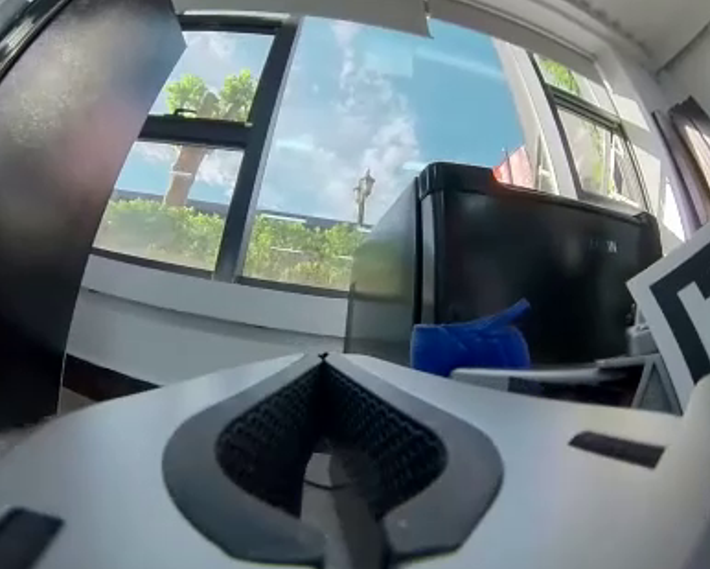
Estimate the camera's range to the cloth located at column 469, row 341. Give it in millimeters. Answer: Roughly 190 millimeters from the viewpoint.
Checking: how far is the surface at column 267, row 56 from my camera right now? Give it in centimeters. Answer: About 105.5 centimeters.
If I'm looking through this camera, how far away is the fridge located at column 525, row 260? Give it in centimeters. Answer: Looks like 24.5 centimeters.
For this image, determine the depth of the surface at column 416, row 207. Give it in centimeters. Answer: 27.5 centimeters from the camera.
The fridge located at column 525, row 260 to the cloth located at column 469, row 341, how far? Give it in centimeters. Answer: About 11.3 centimeters, straight-line.
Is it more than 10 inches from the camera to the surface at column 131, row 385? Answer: yes
